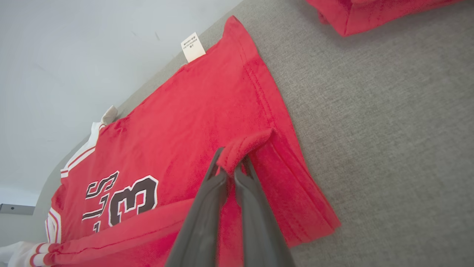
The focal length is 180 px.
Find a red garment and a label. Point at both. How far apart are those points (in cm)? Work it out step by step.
Red garment: at (354, 16), depth ≈ 11.6 cm
Label: at (191, 45), depth ≈ 23.9 cm
Difference across the image ≈ 14.6 cm
Depth difference = 23.9 − 11.6 = 12.3 cm
Straight-line distance = √(difference across the image² + depth difference²) = √(14.6² + 12.3²) = 19.1 cm
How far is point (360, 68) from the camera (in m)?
0.126
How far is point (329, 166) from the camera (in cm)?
11.5
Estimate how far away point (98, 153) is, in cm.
28.5
